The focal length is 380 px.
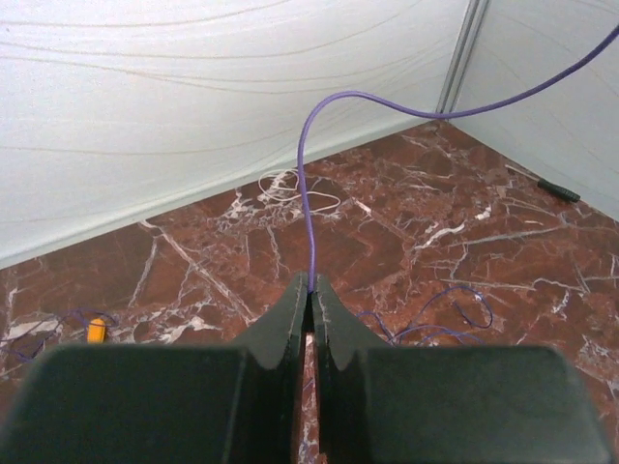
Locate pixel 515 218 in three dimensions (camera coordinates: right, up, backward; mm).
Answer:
(350, 25, -644)

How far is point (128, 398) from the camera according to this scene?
0.035 m

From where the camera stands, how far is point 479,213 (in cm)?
65.1

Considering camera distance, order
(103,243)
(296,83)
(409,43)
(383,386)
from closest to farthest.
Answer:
1. (383,386)
2. (103,243)
3. (296,83)
4. (409,43)

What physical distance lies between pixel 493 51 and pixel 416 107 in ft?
0.618

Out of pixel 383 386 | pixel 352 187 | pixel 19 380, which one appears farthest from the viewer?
pixel 352 187

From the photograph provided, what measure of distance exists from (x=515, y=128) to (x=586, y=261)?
1.152ft

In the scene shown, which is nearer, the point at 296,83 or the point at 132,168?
the point at 132,168

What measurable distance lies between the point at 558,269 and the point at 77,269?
69.7 centimetres

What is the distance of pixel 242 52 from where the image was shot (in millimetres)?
543

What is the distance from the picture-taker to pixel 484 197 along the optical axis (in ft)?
2.241

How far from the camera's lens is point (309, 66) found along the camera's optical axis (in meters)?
0.626

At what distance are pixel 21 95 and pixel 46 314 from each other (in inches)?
10.23

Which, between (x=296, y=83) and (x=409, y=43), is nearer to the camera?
(x=296, y=83)

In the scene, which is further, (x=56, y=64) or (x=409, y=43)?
(x=409, y=43)

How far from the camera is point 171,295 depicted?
494 mm

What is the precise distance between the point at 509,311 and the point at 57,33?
0.643m

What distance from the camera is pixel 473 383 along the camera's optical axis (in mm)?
37

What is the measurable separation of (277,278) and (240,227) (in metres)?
0.117

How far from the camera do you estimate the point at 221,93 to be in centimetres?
56.6

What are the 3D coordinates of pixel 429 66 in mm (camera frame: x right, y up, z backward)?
(256, 360, -809)

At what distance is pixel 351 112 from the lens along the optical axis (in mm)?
757

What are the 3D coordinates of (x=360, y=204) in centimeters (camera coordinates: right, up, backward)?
(8.5, 4.9, -64.7)
